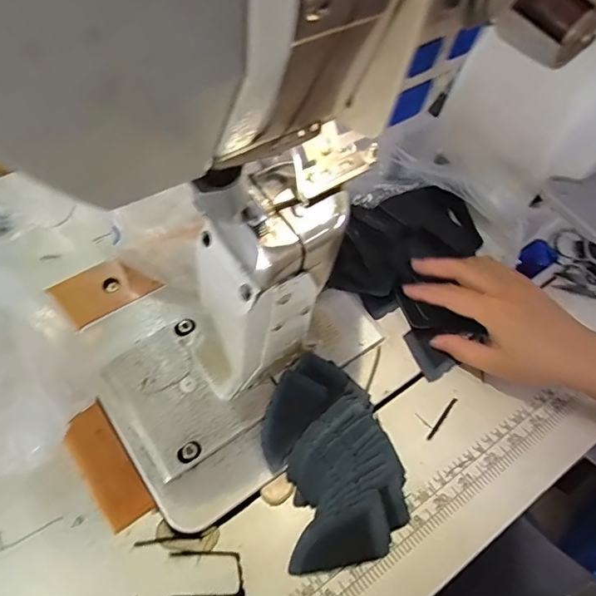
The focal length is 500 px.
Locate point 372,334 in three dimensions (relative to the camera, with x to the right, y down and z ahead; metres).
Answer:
(0.061, 0.030, 0.408)

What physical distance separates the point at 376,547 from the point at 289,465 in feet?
0.255

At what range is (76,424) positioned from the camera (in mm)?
362

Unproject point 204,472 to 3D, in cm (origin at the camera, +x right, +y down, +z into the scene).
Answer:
(-6.6, 12.3, 35.4)

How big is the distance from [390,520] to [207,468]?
5.16 inches

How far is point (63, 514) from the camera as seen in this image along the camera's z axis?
0.342m

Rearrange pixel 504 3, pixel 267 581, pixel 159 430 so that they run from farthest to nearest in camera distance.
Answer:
pixel 159 430
pixel 267 581
pixel 504 3

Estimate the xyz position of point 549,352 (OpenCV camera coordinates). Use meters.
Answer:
(0.171, 0.037, 0.340)

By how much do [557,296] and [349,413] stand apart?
0.237 meters

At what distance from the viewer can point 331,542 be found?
32.7 cm

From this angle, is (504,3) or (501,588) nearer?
(504,3)

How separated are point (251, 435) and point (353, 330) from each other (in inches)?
4.54

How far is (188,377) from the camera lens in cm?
37.2

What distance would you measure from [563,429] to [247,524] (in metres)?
0.246

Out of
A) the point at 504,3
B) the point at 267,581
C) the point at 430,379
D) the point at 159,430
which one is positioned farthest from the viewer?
the point at 430,379

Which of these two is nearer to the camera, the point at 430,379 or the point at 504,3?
the point at 504,3

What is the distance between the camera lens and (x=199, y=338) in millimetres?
382

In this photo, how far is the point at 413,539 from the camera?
0.337 meters

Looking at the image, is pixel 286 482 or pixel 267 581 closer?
pixel 267 581

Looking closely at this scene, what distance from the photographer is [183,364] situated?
37.5 centimetres

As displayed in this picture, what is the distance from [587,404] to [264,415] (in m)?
0.247

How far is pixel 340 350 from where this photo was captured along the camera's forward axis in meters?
0.399

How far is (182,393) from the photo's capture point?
0.367 meters
